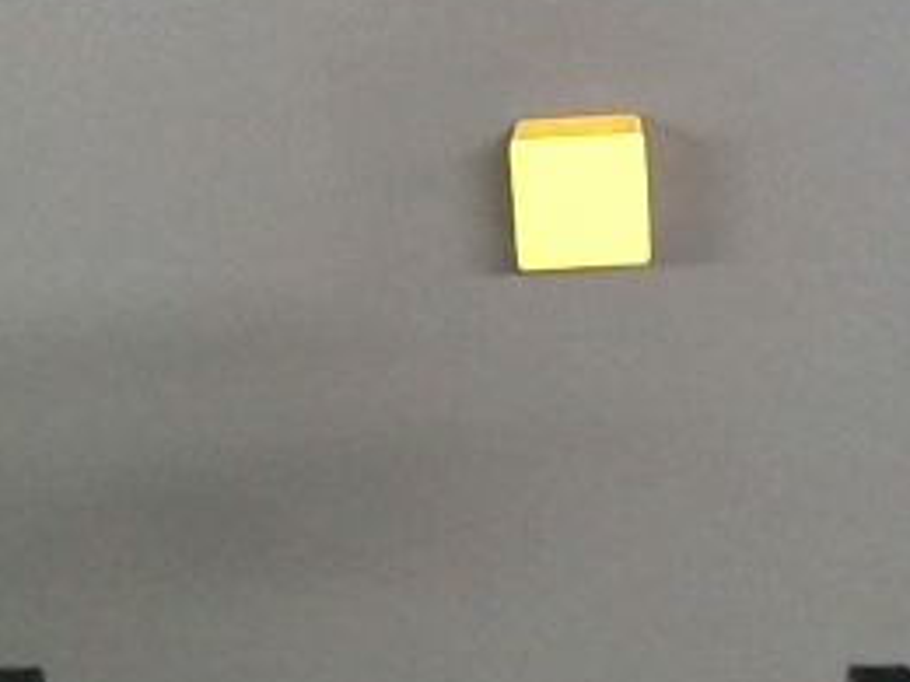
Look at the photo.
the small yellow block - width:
5.0 cm.
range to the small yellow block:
50.0 cm.
